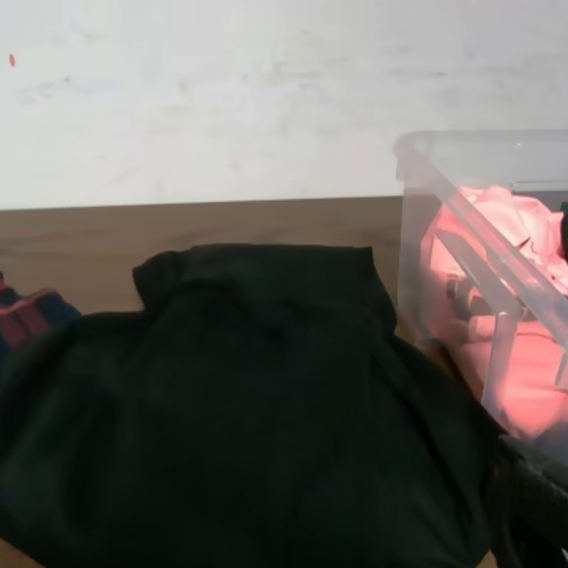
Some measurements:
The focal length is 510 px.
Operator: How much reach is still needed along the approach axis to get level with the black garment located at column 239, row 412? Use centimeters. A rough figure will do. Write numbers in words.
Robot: fourteen centimetres
